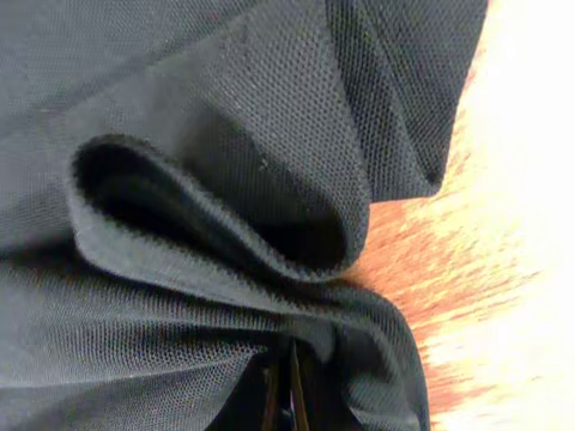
In the real scene, the spot at (x=435, y=258) and the spot at (x=228, y=141) are separated by 54 mm, point to point.
The spot at (x=557, y=219) and the spot at (x=248, y=107) sit about 69 mm from each other.
From the lens, the spot at (x=557, y=219) is about 81 mm away.
